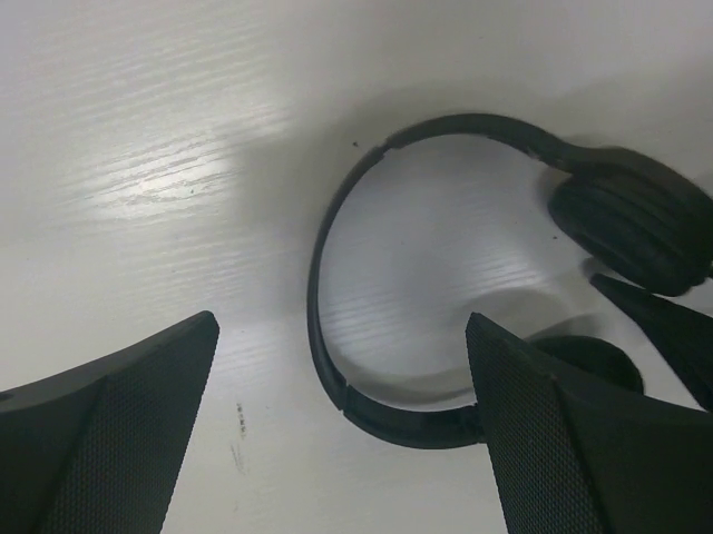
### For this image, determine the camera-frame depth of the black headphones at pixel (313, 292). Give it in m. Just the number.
0.222

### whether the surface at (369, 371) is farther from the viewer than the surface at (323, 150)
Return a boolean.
True

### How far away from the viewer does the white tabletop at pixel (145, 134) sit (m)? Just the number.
0.190

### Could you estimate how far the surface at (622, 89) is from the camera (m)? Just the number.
0.202

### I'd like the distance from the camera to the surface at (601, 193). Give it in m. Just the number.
0.175

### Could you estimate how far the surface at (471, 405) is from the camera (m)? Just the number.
0.257

